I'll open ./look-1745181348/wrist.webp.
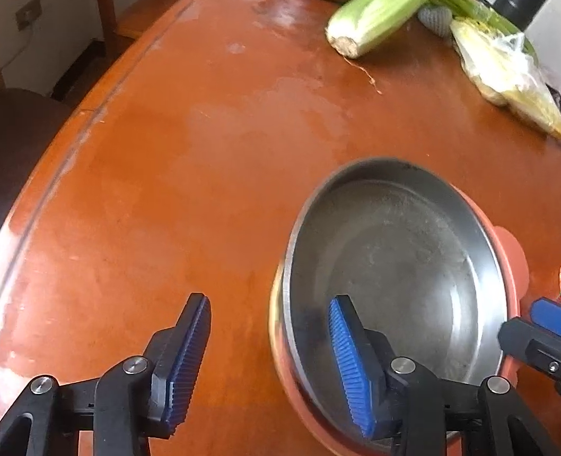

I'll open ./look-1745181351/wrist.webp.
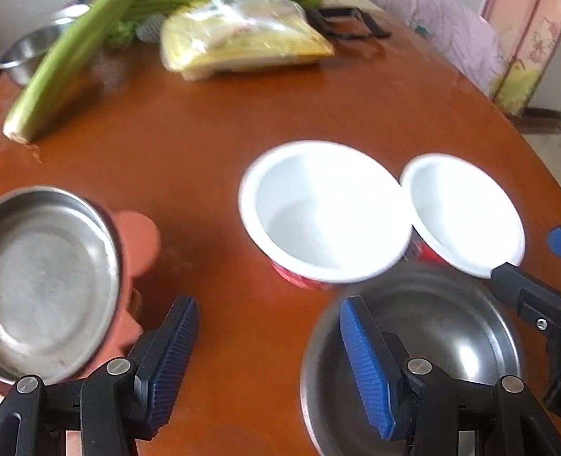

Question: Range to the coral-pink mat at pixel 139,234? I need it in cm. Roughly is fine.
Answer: About 20 cm

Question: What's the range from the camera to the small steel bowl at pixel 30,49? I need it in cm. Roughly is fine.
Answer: About 37 cm

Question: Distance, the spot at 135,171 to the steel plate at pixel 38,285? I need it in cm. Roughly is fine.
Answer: About 14 cm

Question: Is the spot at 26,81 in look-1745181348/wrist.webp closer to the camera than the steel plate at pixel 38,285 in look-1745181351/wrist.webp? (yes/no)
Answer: No

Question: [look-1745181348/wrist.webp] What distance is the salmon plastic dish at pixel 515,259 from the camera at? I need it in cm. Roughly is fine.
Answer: About 17 cm

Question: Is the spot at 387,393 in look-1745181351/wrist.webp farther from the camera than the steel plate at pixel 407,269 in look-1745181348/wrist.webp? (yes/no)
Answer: No

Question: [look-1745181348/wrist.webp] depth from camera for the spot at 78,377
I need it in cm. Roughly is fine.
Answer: About 12 cm

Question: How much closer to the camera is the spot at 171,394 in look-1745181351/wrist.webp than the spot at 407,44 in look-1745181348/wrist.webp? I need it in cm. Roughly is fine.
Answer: 27 cm

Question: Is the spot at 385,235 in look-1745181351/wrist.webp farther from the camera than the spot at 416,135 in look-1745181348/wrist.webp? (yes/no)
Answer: No

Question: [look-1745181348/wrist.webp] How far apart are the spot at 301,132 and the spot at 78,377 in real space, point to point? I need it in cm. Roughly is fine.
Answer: About 20 cm

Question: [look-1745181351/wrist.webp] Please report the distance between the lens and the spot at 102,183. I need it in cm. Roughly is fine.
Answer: About 27 cm

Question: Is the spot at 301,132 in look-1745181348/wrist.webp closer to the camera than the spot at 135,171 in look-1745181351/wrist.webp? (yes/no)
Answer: Yes

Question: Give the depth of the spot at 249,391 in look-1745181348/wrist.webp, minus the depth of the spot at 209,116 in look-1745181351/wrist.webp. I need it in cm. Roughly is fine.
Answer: -19 cm

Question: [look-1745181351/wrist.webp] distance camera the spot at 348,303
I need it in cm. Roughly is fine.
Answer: About 11 cm

